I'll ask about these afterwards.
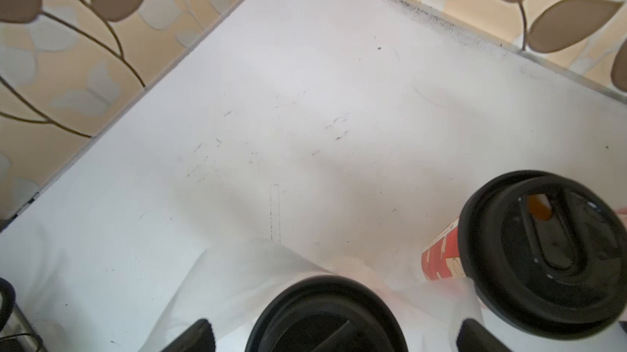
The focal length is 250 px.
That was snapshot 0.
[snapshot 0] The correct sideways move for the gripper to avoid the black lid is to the left.
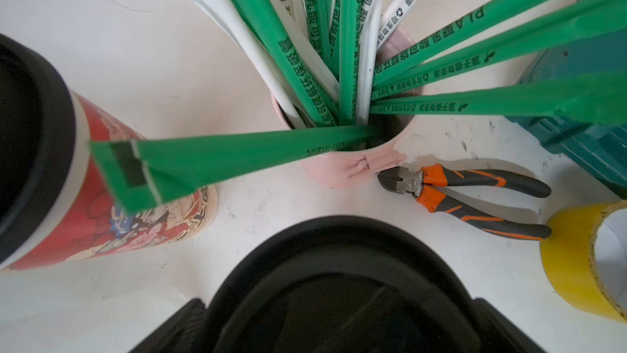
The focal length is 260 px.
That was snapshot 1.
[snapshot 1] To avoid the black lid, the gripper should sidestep right.
